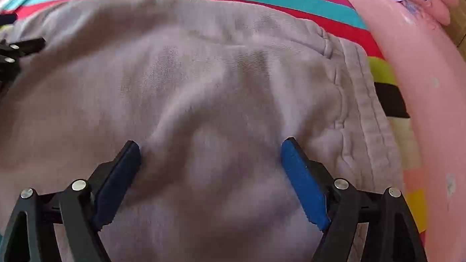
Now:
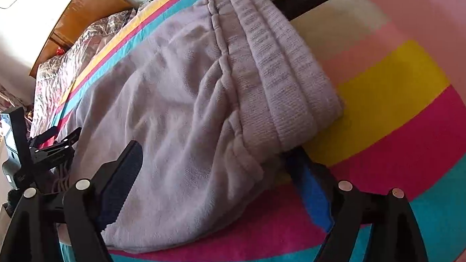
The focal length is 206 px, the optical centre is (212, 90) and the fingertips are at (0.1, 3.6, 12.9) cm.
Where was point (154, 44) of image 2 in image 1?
[229, 22]
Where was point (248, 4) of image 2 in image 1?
[361, 80]
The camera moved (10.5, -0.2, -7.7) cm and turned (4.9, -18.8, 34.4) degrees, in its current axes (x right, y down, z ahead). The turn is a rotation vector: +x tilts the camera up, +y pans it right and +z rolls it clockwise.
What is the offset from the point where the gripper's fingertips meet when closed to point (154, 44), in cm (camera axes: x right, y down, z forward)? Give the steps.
Same point in image 1: (229, 22)
Lens distortion: small
Corrected for the turn = (229, 22) rotated by (-4.9, 18.8, -34.4) degrees = (257, 20)
Shift in x = 257 - 154 = 103 px
Pixels from centre = 257 - 212 = 45 px
Depth = (focal length * move right - pixels from centre * move ahead) / shift = (206 * 10.5 - 45 * (-7.7)) / 103 = (2163 - (-346.5)) / 103 = 2509.5 / 103 = 24.4 cm
Right of the camera: about -7.1 cm
Down from the camera: about -5.7 cm
Offset = (right, down, depth) - fingertips = (-7.1, -5.7, 24.4) - (0.1, 3.6, 12.9) = (-7.2, -9.3, 11.5) cm
Would closing now pinch that exact spot? no
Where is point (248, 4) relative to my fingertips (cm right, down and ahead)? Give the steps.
Same point in image 1: (361, 80)
Lens distortion: too large to triangulate
Depth by eye: about 17.0 cm
Right of the camera: about 3.3 cm
Down from the camera: about -7.7 cm
Offset = (right, down, depth) - fingertips = (3.3, -7.7, 17.0) - (0.1, 3.6, 12.9) = (3.2, -11.3, 4.1) cm
Would closing now pinch that exact spot? no
